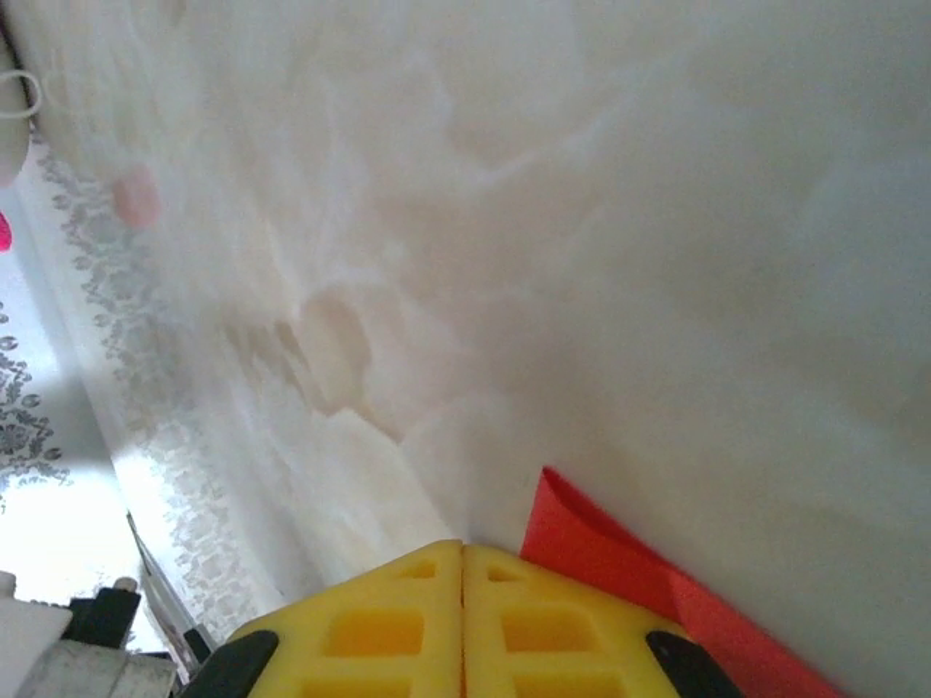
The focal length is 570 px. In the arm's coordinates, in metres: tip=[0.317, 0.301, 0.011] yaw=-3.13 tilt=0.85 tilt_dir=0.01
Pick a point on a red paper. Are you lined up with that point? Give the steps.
Red paper: pixel (573, 538)
Spot straight below the gripper: (480, 563)
Offset right in the image ≈ 0.018 m
Offset up in the image ≈ 0.019 m
Image right, in the arm's axes = (cos(yaw), sin(yaw)) = (cos(-3.13), sin(-3.13)) = (-1.000, -0.012)
Image up, in the arm's axes = (-sin(yaw), cos(yaw)) = (0.012, -1.000)
Move = offset right * image right + offset up * image up = 0.018 * (-1.000, -0.012) + 0.019 * (0.012, -1.000) = (-0.018, -0.019) m
Goal = tip + move = (0.317, 0.301) + (-0.018, -0.019) = (0.299, 0.282) m
Distance to move = sqrt((-0.018)^2 + (-0.019)^2) = 0.026 m
Lined up (within 0.02 m)? 0.026 >= 0.02, so no
